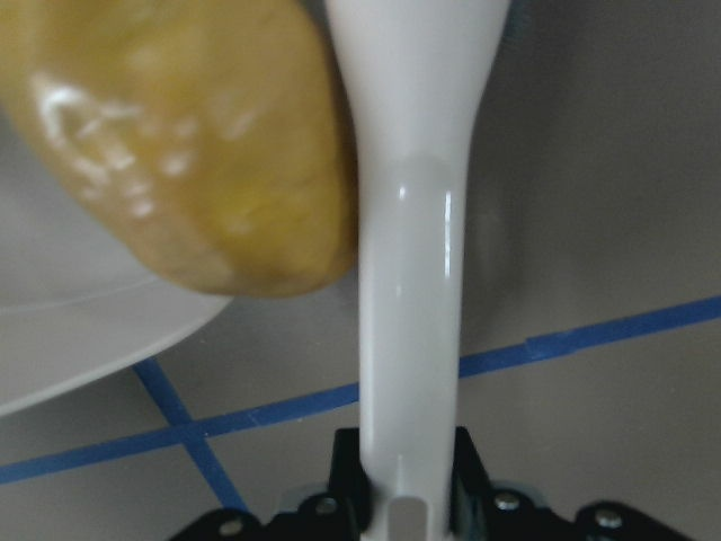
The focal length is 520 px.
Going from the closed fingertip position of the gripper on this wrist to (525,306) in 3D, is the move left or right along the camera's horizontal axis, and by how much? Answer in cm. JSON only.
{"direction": "right", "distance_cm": 4.5}

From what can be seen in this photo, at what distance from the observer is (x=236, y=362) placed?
0.193 meters

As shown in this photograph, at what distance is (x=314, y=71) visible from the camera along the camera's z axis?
4.28 inches

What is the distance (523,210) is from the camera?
0.539 feet

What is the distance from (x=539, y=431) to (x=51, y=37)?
0.670 ft

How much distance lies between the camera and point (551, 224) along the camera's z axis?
6.57 inches

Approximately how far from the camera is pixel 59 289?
0.566 feet

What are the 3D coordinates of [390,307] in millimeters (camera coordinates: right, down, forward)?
(6, 8, 116)

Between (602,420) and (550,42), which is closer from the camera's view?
(550,42)

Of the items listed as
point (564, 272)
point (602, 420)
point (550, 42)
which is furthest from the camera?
point (602, 420)

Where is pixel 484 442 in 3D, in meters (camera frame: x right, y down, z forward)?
(0.050, 0.070, 0.214)

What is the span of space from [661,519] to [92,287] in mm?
260

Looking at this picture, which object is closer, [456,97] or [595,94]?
[456,97]

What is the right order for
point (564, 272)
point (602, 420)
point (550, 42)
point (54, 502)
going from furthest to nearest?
point (54, 502) → point (602, 420) → point (564, 272) → point (550, 42)

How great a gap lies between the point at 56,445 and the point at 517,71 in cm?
22.2

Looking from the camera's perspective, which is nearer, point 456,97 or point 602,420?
point 456,97

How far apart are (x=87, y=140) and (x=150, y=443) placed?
14.7 cm

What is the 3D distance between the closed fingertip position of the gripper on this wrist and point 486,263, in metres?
0.069

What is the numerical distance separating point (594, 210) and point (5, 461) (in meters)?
0.250

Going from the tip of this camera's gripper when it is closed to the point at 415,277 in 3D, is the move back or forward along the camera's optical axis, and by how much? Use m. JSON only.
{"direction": "back", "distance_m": 0.047}

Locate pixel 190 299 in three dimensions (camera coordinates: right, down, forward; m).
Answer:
(-0.057, 0.009, 0.176)

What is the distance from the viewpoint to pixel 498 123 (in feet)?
0.496

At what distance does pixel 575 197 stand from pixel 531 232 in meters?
0.017

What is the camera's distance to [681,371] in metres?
0.196

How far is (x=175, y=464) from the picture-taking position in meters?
0.219

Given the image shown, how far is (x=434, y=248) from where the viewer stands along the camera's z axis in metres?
0.113

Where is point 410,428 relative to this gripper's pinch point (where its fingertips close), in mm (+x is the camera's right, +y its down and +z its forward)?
(-1, -21, -38)
